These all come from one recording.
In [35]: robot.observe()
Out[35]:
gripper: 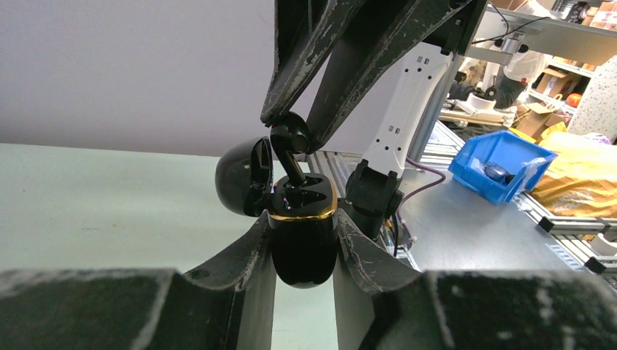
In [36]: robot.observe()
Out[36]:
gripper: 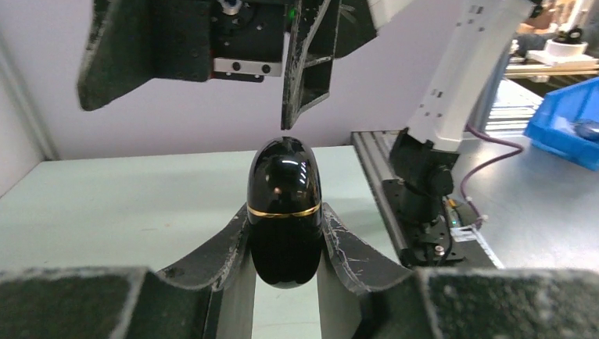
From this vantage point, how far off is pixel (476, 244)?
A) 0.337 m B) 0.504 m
B
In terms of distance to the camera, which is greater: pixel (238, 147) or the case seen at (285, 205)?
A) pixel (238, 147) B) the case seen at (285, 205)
A
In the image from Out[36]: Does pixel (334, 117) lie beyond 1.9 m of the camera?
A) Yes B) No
B
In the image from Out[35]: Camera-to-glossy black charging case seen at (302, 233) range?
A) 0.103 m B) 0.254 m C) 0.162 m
A
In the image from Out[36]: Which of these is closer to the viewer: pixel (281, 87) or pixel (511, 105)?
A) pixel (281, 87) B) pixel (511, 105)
A
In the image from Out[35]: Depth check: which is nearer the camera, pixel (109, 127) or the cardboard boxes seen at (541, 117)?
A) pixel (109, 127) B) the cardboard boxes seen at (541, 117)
A
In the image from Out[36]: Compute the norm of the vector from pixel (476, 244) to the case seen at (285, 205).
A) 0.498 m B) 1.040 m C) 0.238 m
A
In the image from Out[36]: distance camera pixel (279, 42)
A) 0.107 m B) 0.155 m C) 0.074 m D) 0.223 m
D
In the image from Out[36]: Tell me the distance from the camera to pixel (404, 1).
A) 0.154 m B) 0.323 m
B
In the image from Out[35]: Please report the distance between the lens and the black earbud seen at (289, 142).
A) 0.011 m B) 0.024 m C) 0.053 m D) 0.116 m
D
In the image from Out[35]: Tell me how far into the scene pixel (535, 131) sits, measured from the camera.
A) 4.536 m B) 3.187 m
B
